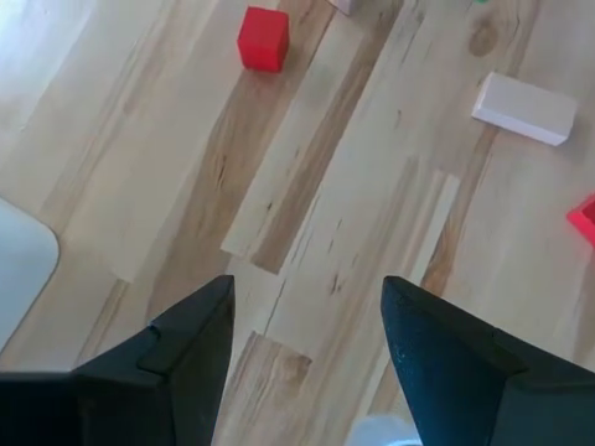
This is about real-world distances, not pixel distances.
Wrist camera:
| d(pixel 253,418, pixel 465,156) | 8.9 inches. |
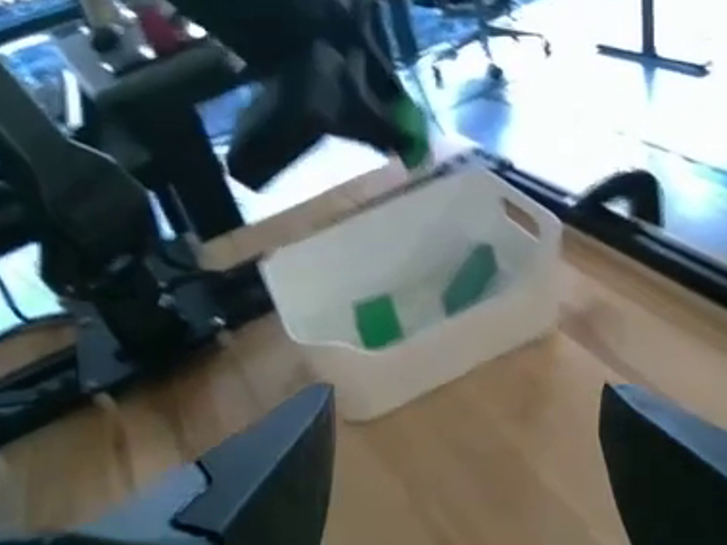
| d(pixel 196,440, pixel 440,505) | 7.8 inches. |
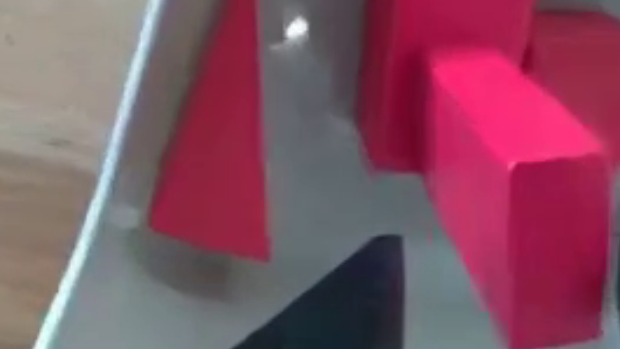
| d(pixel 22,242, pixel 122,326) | 1.3 inches. |
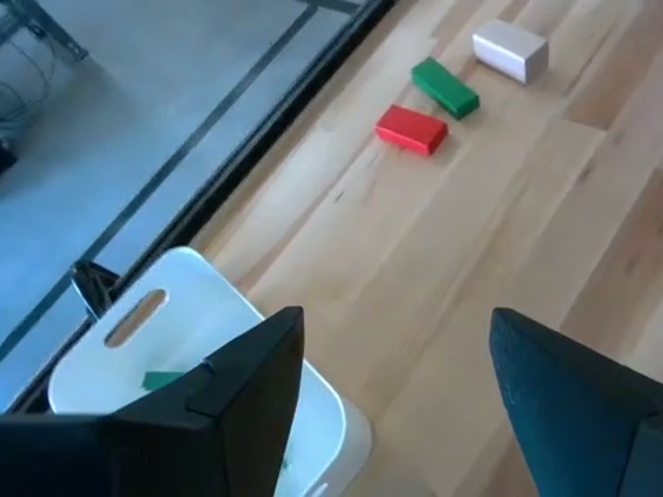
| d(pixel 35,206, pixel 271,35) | 52.6 inches. |
